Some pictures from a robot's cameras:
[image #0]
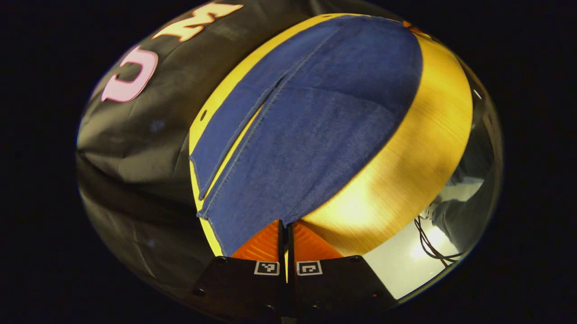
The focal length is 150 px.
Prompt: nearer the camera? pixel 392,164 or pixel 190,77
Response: pixel 392,164

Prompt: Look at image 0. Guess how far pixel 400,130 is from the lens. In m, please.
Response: ~0.101 metres

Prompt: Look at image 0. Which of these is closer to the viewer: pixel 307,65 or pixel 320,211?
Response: pixel 320,211

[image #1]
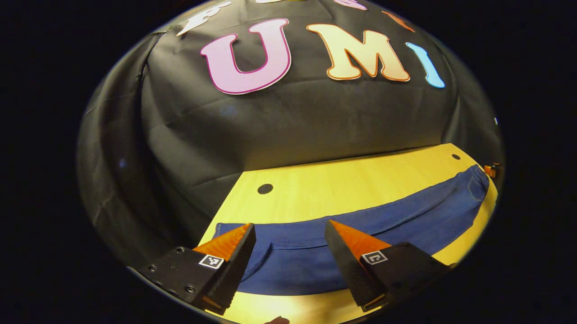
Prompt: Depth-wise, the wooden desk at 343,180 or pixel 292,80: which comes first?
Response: pixel 292,80

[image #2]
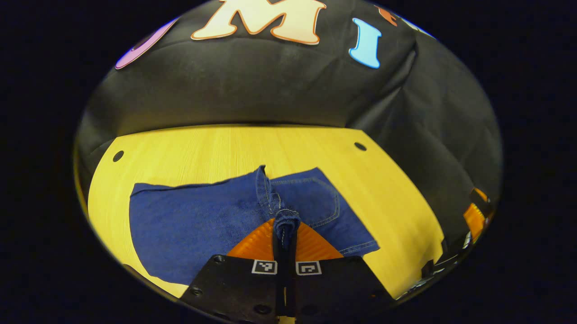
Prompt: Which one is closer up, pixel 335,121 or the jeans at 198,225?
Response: the jeans at 198,225

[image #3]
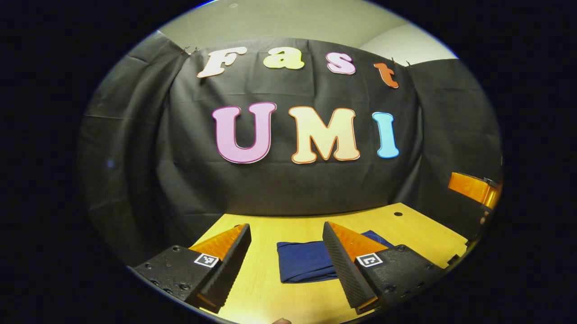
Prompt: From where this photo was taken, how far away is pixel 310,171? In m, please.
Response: ~0.652 metres

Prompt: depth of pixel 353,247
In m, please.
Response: ~0.092 metres

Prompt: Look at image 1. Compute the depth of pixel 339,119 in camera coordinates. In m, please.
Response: ~0.421 metres

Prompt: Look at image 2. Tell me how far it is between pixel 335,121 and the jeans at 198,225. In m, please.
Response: ~0.568 metres

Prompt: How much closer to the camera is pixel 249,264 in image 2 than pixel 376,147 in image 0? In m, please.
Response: 0.051 metres

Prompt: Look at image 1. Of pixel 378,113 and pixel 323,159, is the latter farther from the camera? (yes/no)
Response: yes

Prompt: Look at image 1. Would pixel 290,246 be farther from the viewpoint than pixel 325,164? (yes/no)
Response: no

